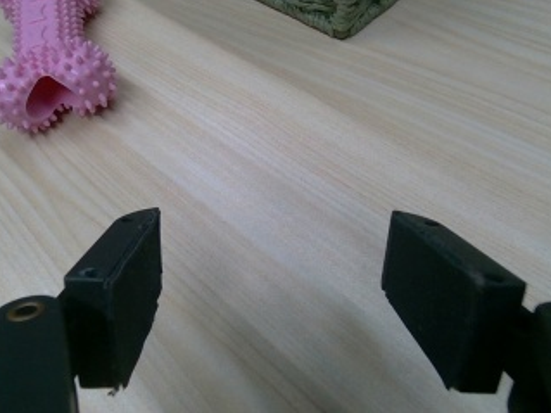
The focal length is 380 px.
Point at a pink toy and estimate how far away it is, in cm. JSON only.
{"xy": [47, 68], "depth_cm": 16.2}
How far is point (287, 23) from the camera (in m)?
0.205
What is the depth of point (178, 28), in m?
0.212
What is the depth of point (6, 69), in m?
0.162
